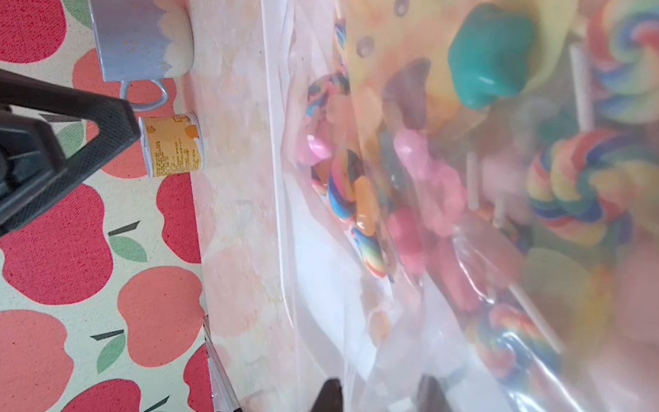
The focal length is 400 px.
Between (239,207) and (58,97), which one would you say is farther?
(239,207)

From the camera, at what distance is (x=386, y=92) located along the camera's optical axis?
146 mm

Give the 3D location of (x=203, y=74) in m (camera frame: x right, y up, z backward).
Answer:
(-0.139, 0.139, -0.452)

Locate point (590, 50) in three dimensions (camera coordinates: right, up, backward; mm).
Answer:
(57, 32, -79)

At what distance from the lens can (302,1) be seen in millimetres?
208

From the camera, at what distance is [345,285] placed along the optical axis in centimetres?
23.3

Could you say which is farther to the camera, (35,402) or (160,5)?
(35,402)

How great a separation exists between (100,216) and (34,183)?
594 mm

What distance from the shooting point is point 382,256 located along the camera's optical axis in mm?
173

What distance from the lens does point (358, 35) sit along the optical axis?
0.505ft

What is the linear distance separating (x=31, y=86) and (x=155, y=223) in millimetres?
589

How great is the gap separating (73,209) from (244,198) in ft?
1.253

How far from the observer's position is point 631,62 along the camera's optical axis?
0.243 ft

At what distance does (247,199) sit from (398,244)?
0.254 m

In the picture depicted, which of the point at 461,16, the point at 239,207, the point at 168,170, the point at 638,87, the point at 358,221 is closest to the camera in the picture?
the point at 638,87

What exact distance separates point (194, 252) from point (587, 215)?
0.732 metres

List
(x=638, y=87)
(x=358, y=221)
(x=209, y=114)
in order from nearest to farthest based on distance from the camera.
(x=638, y=87) < (x=358, y=221) < (x=209, y=114)

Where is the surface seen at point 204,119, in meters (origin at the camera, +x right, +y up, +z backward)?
(-0.148, 0.100, -0.492)

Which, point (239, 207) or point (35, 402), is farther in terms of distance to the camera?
point (35, 402)

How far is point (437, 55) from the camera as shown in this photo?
0.378ft

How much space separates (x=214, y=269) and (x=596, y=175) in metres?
0.575

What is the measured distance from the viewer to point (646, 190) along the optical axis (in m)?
0.078

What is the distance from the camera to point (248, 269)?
430 mm
